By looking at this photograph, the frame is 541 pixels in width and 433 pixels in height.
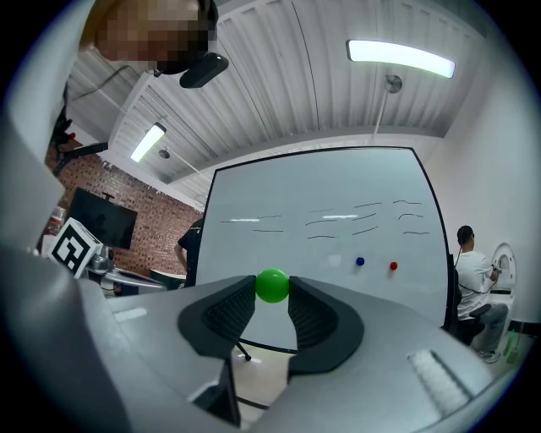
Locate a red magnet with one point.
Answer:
(393, 266)

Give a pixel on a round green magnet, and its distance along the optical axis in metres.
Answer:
(272, 285), 0.095 metres

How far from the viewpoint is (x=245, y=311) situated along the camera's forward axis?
8.5 centimetres

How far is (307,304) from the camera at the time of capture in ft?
0.24

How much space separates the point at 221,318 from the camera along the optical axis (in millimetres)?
58

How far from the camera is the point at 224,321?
61 millimetres

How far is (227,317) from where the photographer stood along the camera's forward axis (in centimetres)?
6.4

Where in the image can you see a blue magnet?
[360, 262]

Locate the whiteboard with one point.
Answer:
(330, 228)

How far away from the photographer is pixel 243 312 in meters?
0.08
